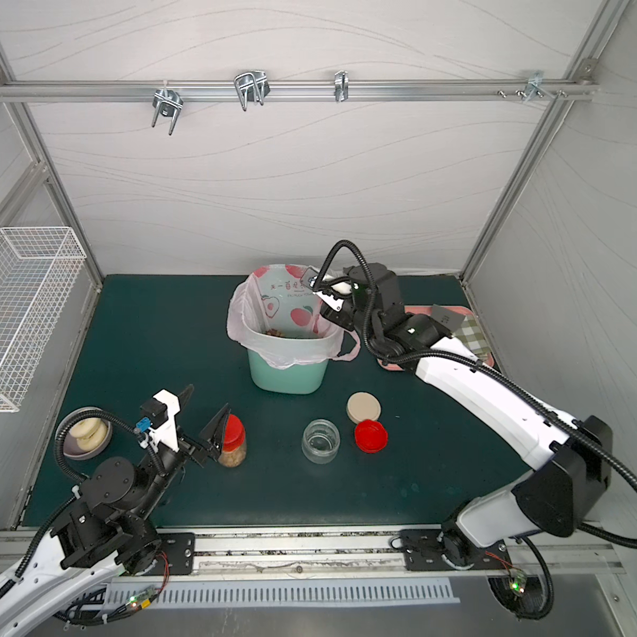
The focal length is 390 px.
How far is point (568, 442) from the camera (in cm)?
43.3
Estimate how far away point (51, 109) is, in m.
0.872
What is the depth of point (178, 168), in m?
0.983
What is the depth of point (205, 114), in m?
0.885
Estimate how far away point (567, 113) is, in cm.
86.6
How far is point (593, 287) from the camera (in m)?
0.801
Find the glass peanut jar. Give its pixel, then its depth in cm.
(321, 438), 90.4 cm
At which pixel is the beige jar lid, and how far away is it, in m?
(362, 405), 0.942 m
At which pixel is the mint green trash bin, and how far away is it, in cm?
(308, 377), 93.3 cm
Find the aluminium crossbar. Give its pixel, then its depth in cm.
(495, 90), 81.3 cm
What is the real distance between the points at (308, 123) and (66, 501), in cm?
88.5
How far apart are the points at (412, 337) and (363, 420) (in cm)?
41.9
